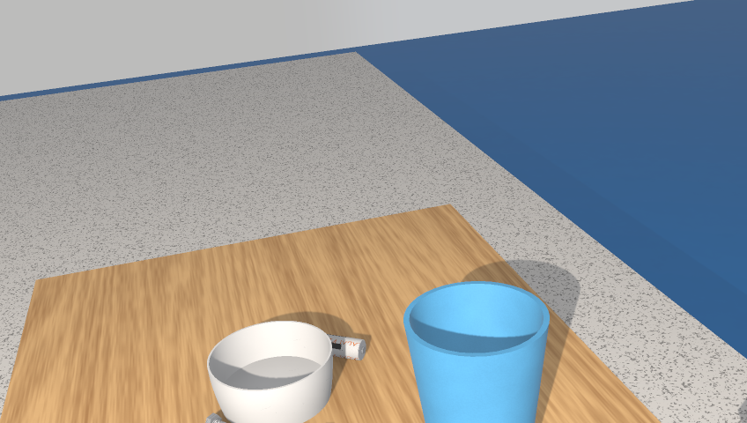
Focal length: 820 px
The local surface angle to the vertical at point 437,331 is 7°.
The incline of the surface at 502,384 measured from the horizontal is 83°.
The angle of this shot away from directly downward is 67°.
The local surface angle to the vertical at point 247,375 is 90°.
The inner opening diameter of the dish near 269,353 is 76 millimetres.
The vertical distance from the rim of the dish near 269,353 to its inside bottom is 26 millimetres.
